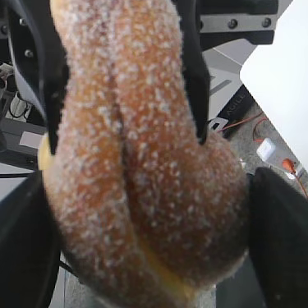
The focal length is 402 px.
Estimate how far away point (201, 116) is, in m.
0.091
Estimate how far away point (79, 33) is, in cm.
8.5
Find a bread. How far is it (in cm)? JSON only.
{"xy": [135, 159], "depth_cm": 8.2}
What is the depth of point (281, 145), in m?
1.439
